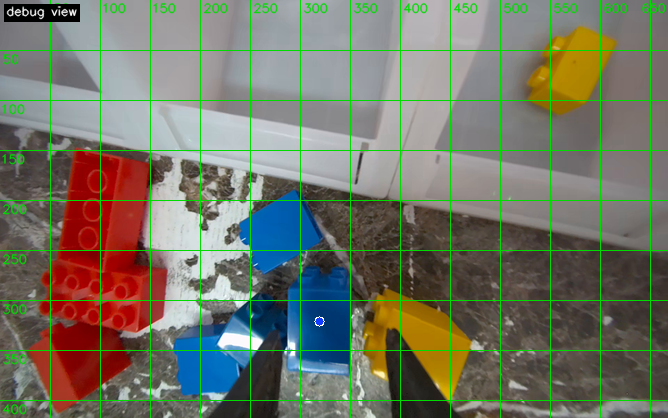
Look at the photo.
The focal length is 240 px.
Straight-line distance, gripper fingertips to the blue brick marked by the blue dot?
2.3 centimetres, roughly.

